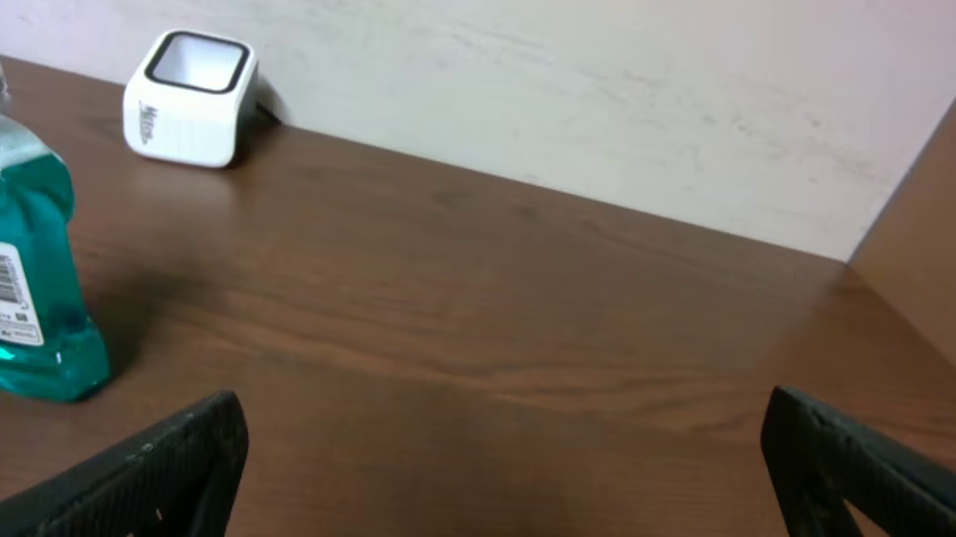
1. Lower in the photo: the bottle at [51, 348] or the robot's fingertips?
the robot's fingertips
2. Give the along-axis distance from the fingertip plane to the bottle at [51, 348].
approx. 112 millimetres
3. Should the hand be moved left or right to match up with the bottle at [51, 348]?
left
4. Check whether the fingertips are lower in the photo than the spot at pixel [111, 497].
no
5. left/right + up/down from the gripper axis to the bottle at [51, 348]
197 millimetres to the left, 61 millimetres down
